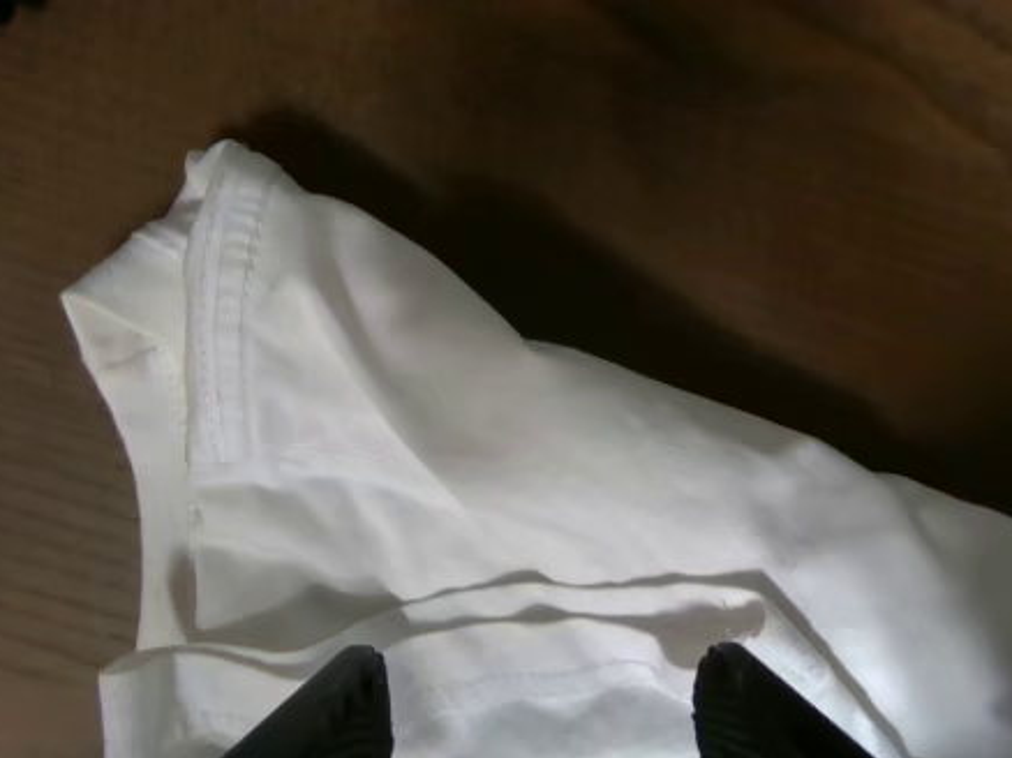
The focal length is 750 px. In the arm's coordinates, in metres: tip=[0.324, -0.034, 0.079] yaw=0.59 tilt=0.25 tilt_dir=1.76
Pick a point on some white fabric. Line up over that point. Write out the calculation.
White fabric: pixel (433, 493)
Going straight down, the gripper lands at: (510, 504)
Error right in the picture ~ -0.017 m
Error up in the picture ~ 0.002 m
Picture right, in the arm's axes = (cos(yaw), sin(yaw)) = (cos(0.59), sin(0.59)) = (0.831, 0.556)
Picture up, in the arm's axes = (-sin(yaw), cos(yaw)) = (-0.556, 0.831)
Move = error right * picture right + error up * picture up = -0.017 * (0.831, 0.556) + 0.002 * (-0.556, 0.831) = (-0.015, -0.008) m
Target = tip + move = (0.324, -0.034) + (-0.015, -0.008) = (0.309, -0.042) m
Length of the move = sqrt((-0.015)**2 + (-0.008)**2) = 0.017 m
Lined up before moving (within 0.02 m)? 0.017 < 0.02, so yes
